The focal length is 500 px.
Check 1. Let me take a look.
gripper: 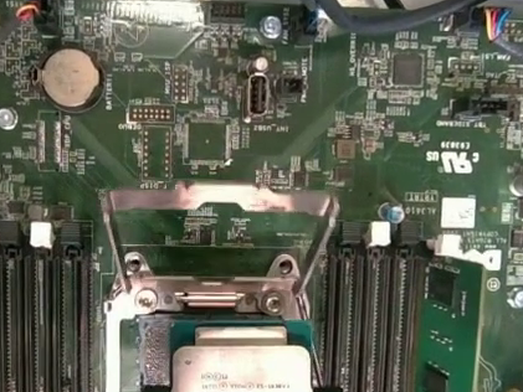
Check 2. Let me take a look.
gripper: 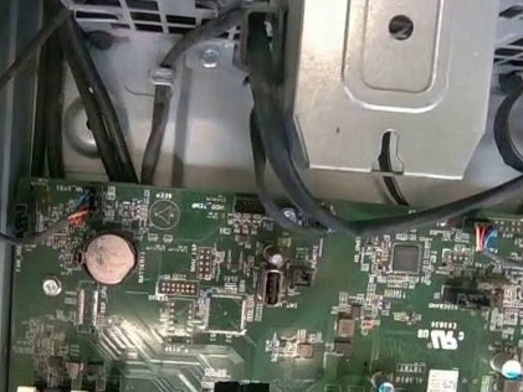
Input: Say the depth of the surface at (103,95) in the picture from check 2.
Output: Estimated at 20.2 centimetres.
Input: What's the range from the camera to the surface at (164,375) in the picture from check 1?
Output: I'd say 17.0 centimetres.
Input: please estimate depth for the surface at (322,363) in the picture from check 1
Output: About 18.8 centimetres.
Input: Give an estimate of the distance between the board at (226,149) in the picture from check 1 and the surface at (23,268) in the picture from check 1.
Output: About 8.6 centimetres.
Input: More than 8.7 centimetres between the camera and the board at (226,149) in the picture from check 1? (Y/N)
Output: Y
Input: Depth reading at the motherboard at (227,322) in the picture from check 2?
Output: Around 20.5 centimetres.
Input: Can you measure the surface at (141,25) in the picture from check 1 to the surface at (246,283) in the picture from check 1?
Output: It's about 10.2 centimetres.
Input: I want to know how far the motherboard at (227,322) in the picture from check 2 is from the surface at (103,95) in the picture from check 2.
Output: I'd say 10.9 centimetres.
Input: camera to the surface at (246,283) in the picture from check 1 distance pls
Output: 18.2 centimetres, roughly.
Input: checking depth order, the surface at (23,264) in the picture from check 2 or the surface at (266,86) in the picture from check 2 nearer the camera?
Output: The closer one is the surface at (266,86) in the picture from check 2.
